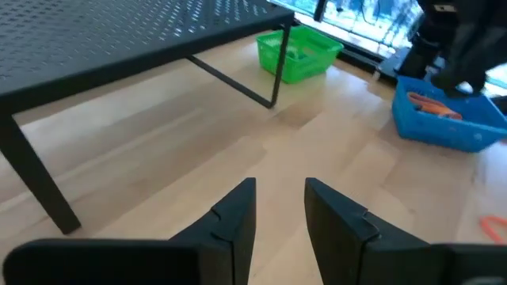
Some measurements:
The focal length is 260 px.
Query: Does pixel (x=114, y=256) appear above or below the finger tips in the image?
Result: below
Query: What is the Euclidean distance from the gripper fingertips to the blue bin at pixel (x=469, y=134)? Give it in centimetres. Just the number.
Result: 41.6
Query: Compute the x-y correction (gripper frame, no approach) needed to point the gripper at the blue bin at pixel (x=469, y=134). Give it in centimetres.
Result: right 31.1 / down 6.1
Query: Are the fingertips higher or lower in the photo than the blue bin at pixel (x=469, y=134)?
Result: lower
